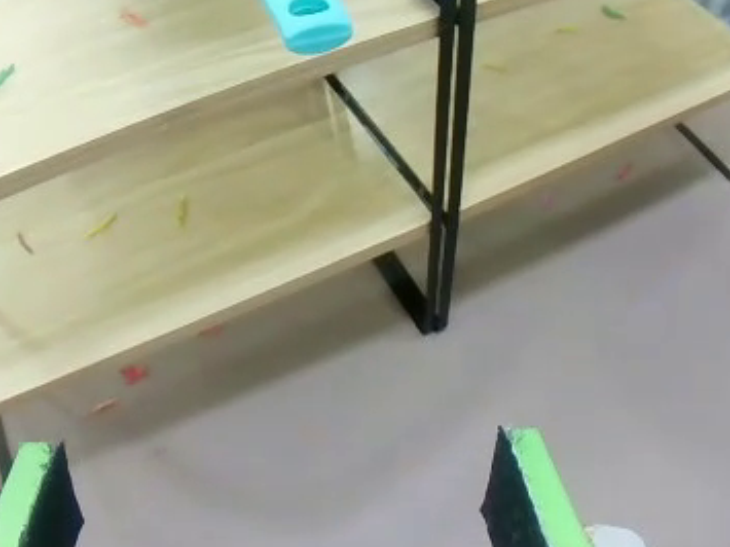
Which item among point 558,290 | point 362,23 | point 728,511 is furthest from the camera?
point 558,290

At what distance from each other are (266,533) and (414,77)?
40.4cm

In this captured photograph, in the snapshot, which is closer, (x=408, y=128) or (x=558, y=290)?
(x=408, y=128)

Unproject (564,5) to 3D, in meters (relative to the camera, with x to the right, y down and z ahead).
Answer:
(0.205, -0.265, 0.700)

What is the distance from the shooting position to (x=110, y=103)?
0.364 metres

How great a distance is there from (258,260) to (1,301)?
0.197 meters

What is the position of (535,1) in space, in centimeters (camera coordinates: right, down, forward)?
(10.6, -16.3, 42.5)

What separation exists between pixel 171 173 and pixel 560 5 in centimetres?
41.7

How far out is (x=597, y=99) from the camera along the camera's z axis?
24.19 inches

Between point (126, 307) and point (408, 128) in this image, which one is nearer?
point (126, 307)

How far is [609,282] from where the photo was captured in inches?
27.64

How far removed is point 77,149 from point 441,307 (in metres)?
0.369

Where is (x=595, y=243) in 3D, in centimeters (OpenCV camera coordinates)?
(23.2, -2.9, 72.8)

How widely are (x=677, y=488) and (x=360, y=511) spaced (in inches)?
10.62

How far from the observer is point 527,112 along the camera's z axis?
60.8cm

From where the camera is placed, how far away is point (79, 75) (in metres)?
0.379

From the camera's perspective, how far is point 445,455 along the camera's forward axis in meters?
0.608

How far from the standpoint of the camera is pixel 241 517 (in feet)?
1.896

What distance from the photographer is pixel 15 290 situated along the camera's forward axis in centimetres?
51.5

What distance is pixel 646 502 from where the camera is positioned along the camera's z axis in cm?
57.8

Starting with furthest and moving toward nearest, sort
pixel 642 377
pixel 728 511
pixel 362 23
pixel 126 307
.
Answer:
1. pixel 642 377
2. pixel 728 511
3. pixel 126 307
4. pixel 362 23

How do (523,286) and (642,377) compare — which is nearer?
(642,377)

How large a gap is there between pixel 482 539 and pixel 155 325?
304mm
